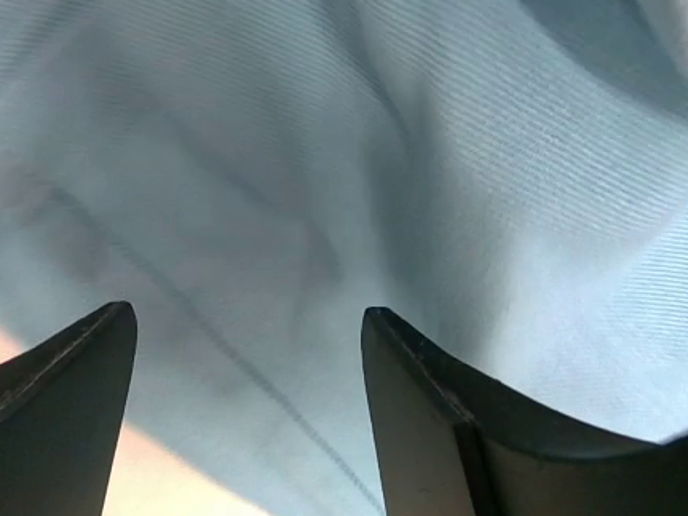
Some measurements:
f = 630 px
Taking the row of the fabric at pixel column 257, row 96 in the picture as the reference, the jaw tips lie below it.
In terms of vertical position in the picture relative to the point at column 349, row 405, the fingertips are further up.
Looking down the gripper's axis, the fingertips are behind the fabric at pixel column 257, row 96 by 1.7 in.
